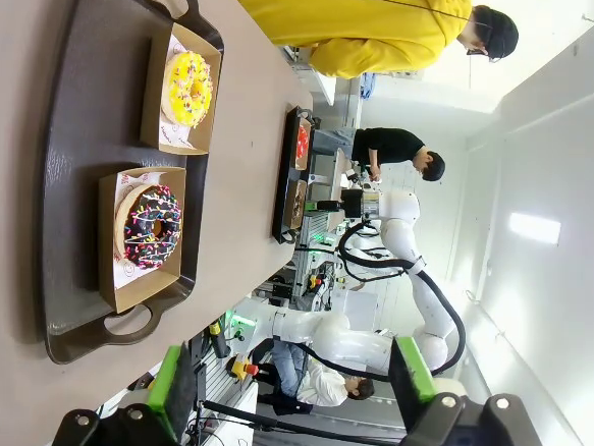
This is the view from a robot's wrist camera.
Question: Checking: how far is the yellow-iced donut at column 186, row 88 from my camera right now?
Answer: ~15.6 in

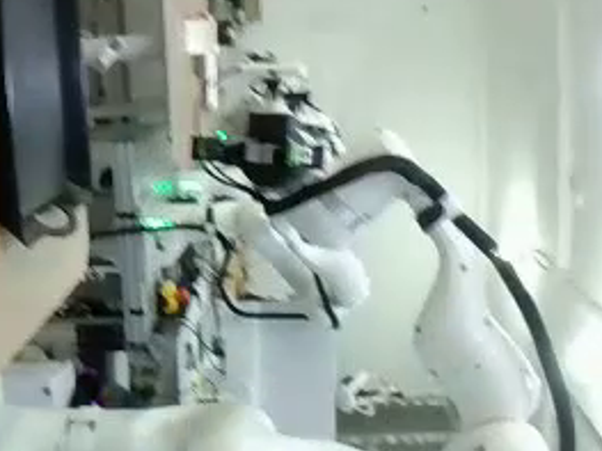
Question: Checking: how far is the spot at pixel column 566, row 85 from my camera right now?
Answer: ~159.4 in

